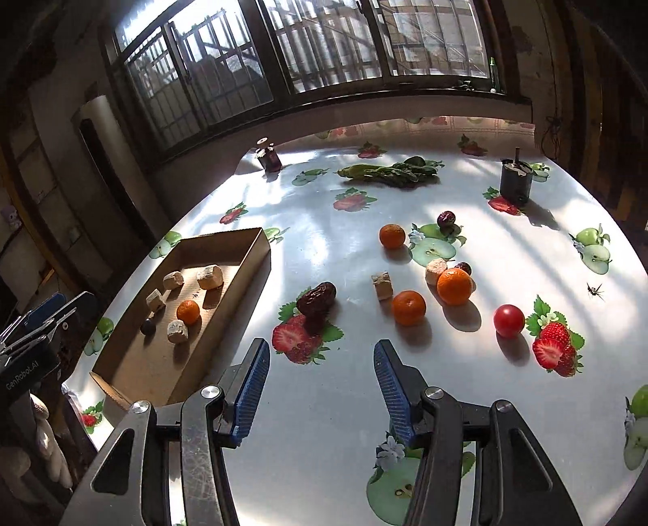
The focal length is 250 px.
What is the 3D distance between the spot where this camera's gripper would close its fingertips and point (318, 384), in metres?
0.094

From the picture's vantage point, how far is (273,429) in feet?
0.602

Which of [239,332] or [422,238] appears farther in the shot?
[422,238]

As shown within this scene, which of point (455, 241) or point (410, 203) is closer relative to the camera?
point (455, 241)

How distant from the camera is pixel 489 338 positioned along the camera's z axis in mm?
185

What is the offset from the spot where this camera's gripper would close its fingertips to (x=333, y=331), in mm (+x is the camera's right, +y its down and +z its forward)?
(13, 14, 112)

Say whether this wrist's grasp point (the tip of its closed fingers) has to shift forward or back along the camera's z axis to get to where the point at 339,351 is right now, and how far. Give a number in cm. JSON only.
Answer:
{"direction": "forward", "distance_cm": 9.5}

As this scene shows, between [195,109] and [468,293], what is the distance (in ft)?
6.292

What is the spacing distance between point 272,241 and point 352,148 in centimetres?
40.4

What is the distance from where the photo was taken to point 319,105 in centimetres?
107.0

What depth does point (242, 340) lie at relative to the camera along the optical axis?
262 millimetres

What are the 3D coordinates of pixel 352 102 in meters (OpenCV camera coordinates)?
(0.164, -0.893, 1.013)

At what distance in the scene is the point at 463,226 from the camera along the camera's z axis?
0.971 feet

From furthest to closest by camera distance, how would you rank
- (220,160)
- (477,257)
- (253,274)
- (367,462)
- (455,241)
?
(220,160)
(253,274)
(455,241)
(477,257)
(367,462)

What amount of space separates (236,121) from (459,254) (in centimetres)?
164.8

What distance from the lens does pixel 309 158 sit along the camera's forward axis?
65.0 cm

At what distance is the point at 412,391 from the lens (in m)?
0.076

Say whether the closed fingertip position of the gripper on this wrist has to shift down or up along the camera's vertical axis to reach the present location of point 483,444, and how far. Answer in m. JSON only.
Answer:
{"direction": "down", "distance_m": 0.019}

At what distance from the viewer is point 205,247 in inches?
15.84

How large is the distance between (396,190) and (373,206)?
0.221 feet

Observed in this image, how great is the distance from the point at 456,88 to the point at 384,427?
137.6 centimetres

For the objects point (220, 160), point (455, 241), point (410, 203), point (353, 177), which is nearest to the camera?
point (455, 241)

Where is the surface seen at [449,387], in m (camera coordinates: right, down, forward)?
(0.105, 0.088, 0.169)

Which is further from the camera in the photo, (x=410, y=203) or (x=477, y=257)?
(x=410, y=203)

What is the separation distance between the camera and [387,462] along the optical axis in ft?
0.467

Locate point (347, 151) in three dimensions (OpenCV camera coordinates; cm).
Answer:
(7.5, -34.8, 60.7)

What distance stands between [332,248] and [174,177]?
6.267ft
